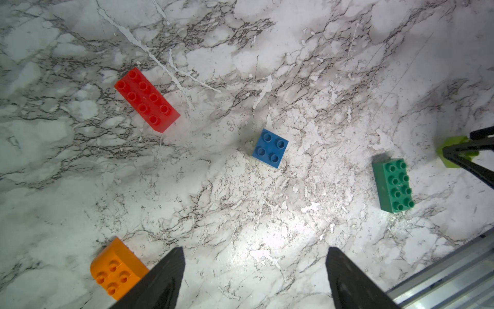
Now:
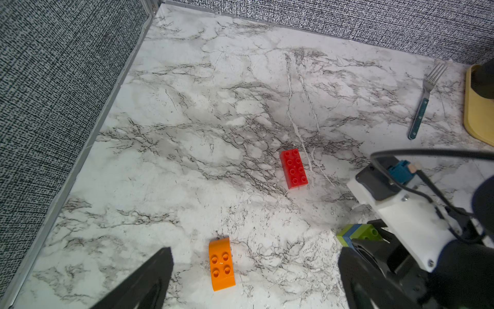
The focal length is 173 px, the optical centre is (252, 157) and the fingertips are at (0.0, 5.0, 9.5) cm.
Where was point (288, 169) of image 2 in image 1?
[136, 108]
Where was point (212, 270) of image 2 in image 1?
[107, 288]
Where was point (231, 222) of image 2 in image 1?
[110, 219]
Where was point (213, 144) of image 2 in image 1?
[13, 136]
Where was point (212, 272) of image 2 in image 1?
[108, 290]
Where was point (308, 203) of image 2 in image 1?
[195, 135]
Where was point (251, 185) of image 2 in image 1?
[108, 158]
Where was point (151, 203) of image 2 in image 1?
out of view
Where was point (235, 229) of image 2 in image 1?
[119, 223]
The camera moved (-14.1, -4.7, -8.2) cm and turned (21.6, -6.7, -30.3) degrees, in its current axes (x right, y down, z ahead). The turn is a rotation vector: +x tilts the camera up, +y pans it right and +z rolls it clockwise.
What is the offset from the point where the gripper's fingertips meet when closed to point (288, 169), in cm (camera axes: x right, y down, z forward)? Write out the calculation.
Match in image 1: (136, 108)
Lens distortion: small
With the camera's turn undone = (136, 108) rotated by (-21.6, 6.7, 30.3) degrees = (189, 133)
Parallax in x = 189 − 288 = -99 px
Pixels from centre = 189 − 252 = -63 px
Depth = (focal length × move right − pixels from centre × move ahead) ÷ parallax = (173 × (-14.1) − (-63) × (-8.2)) ÷ (-99) = (-2439.3 − 516.6) ÷ (-99) = -2955.9 ÷ (-99) = 29.9 cm
Right of the camera = (x − centre x) × depth ÷ focal length = (288 − 252) × 29.9 ÷ 173 = 6.2 cm
Down from the camera = (y − centre y) × depth ÷ focal length = (169 − 157) × 29.9 ÷ 173 = 2.1 cm
Offset = (right, down, depth) − fingertips = (6.2, 2.1, 29.9) − (0.0, 5.0, 9.5) = (6.2, -2.9, 20.4) cm
Would closing now pinch that exact spot? no
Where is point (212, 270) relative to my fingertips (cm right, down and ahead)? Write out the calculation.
Match in image 1: (107, 288)
Lens distortion: small
With the camera's turn undone = (107, 288) rotated by (-21.6, 6.7, 30.3) degrees = (30, 276)
Parallax in x = 30 − 212 = -182 px
Pixels from centre = 30 − 252 = -222 px
Depth = (focal length × move right − pixels from centre × move ahead) ÷ parallax = (173 × (-14.1) − (-222) × (-8.2)) ÷ (-182) = (-2439.3 − 1820.4) ÷ (-182) = -4259.7 ÷ (-182) = 23.4 cm
Right of the camera ≈ -5.4 cm
Down from the camera ≈ 14.3 cm
Offset = (right, down, depth) − fingertips = (-5.4, 14.3, 23.4) − (0.0, 5.0, 9.5) = (-5.4, 9.3, 13.9) cm
Would closing now pinch that exact spot? no
